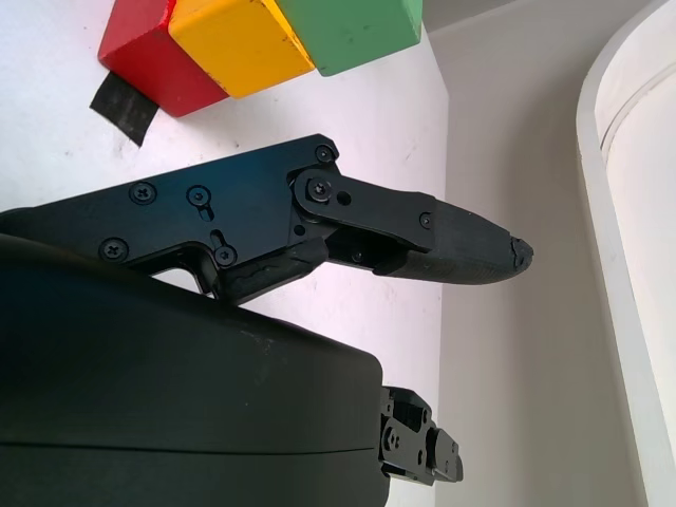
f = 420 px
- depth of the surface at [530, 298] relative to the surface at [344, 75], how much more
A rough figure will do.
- Roughly 26 centimeters farther from the camera.
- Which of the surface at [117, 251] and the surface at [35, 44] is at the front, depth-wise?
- I'd say the surface at [117, 251].
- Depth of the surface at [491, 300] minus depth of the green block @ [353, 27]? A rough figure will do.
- Estimated 54 centimeters.
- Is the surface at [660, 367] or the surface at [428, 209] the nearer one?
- It's the surface at [428, 209].
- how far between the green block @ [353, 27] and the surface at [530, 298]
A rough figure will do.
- Close to 63 centimeters.
